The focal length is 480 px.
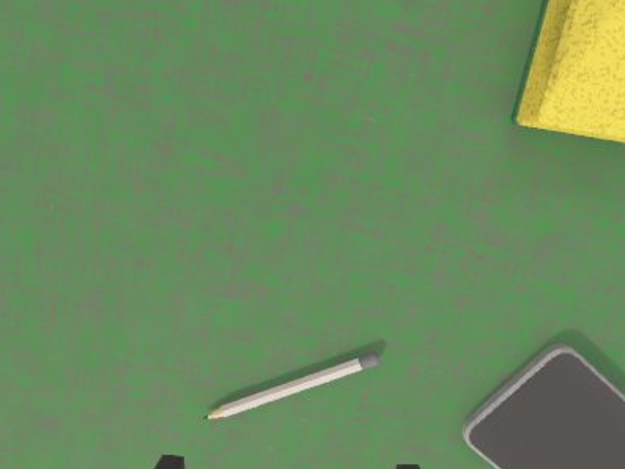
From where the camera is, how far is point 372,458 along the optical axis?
0.880 ft

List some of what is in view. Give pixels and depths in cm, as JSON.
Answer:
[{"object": "phone", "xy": [597, 463], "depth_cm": 26.1}, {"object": "pencil", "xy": [296, 386], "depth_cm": 25.1}]

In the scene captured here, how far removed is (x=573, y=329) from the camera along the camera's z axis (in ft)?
0.833

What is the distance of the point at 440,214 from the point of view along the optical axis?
0.789ft

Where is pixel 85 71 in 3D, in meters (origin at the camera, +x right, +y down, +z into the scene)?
(-0.105, -0.075, 0.224)

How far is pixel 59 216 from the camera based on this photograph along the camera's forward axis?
237 millimetres

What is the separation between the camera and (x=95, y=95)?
0.226 meters

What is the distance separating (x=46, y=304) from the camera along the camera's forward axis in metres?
0.246

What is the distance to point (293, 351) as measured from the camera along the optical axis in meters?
0.254

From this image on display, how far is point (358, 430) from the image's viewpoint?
0.867 ft

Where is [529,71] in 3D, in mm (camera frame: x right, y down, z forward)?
(96, -71, 220)
